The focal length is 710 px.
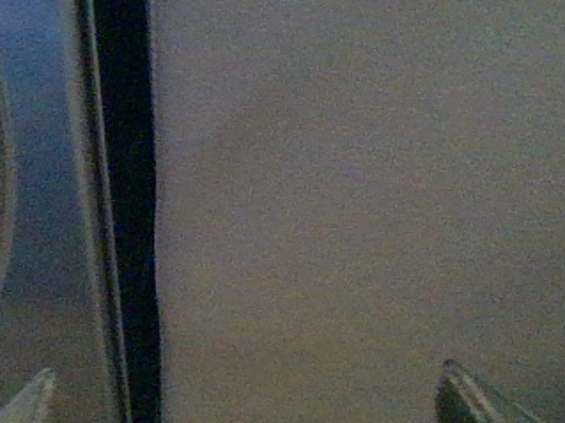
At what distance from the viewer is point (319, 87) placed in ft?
1.15

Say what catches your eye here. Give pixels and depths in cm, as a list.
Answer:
- plain grey panel (424, 183): 38.1 cm

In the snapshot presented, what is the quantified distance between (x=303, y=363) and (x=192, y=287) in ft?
0.29

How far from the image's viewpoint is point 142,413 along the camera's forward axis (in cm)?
48.6

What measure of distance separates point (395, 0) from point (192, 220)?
15.5 cm

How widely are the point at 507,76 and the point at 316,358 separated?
200 mm

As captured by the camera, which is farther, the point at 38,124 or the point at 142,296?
the point at 142,296

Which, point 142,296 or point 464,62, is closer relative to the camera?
point 464,62

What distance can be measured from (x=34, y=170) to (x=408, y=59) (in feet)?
0.63

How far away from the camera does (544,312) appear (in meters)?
0.43

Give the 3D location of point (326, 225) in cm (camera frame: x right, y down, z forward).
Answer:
(2.3, 0.8, 39.4)

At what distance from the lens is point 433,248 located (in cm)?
40.3

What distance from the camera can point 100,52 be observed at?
1.126ft

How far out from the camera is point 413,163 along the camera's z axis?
14.77 inches

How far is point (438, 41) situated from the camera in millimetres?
342

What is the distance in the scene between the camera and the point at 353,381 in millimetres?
458

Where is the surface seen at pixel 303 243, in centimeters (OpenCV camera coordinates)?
(1.1, 1.8, 40.0)
